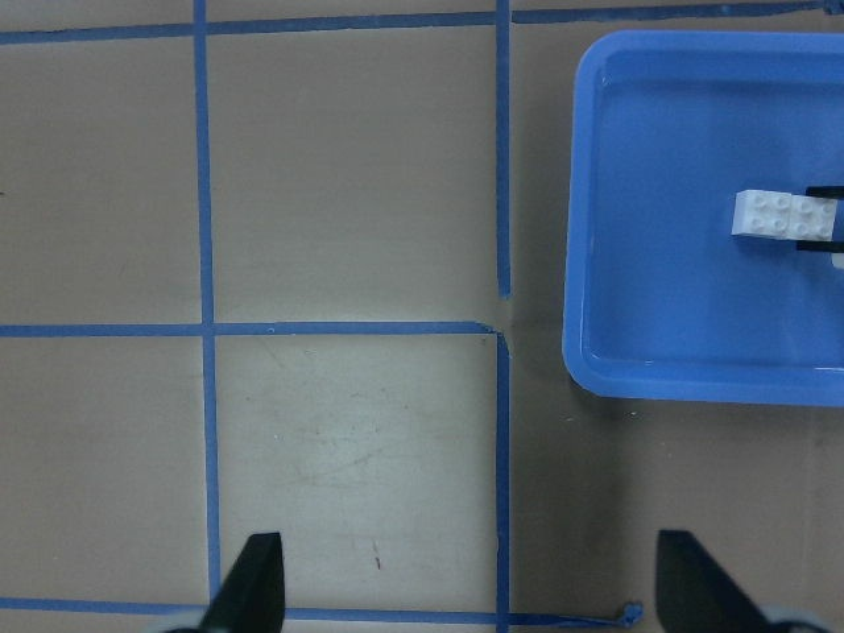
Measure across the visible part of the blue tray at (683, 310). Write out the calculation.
Physical size ≈ 26.4 cm
Edge pixels: (702, 400), (711, 32)
Size in pixels = √((711 − 702)² + (400 − 32)²) = 368 px
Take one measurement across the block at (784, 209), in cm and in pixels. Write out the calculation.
Physical size ≈ 3.3 cm
Edge pixels: (781, 239), (787, 193)
Size in pixels = √((787 − 781)² + (239 − 193)²) = 46 px
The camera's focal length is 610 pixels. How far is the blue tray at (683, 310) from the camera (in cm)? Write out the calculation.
Distance = focal length × physical size / size in pixels = 610 × 26.4 / 368 = 43.8 cm
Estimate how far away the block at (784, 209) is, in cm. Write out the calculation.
Distance = focal length × physical size / size in pixels = 610 × 3.3 / 46 = 43.8 cm
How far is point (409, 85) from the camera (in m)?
0.482
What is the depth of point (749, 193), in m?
0.449
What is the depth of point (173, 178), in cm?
49.9
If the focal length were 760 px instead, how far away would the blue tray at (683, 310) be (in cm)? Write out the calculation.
Distance = focal length × physical size / size in pixels = 760 × 26.4 / 368 = 54.5 cm
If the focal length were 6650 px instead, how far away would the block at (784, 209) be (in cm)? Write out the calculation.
Distance = focal length × physical size / size in pixels = 6650 × 3.3 / 46 = 477.1 cm
